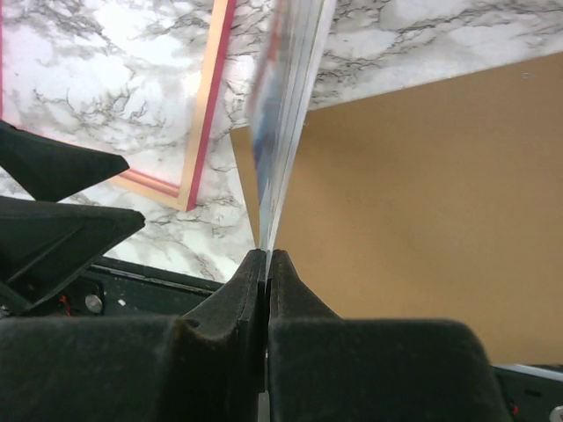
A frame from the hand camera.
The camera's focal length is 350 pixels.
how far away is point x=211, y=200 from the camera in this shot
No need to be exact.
Its depth is about 42 centimetres.
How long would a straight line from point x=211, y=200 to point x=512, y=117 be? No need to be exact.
~32 centimetres
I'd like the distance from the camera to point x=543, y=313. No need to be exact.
Roughly 34 centimetres from the viewpoint.
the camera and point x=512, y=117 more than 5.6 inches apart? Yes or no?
yes
